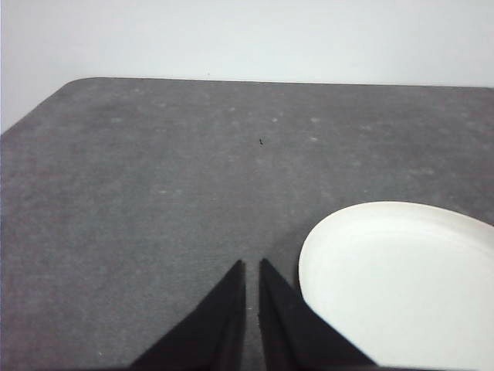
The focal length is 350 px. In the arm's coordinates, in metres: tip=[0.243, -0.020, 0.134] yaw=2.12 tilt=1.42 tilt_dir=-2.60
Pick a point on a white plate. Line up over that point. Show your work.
White plate: at (397, 273)
Spot straight below the gripper: below the picture
Gap right in the picture ≈ 0.121 m
Gap up in the picture ≈ 0.124 m
Picture right, in the arm's axes = (cos(yaw), sin(yaw)) = (cos(2.12), sin(2.12)) = (-0.522, 0.853)
Picture up, in the arm's axes = (-sin(yaw), cos(yaw)) = (-0.853, -0.522)
Move = gap right × picture right + gap up × picture up = 0.121 × (-0.522, 0.853) + 0.124 × (-0.853, -0.522) = (-0.169, 0.038) m
Target = tip + move = (0.243, -0.020) + (-0.169, 0.038) = (0.074, 0.018) m
Length of the move = √((-0.169)² + 0.038²) = 0.173 m
Already lined up (within 0.02 m)? 0.173 ≥ 0.02, so no
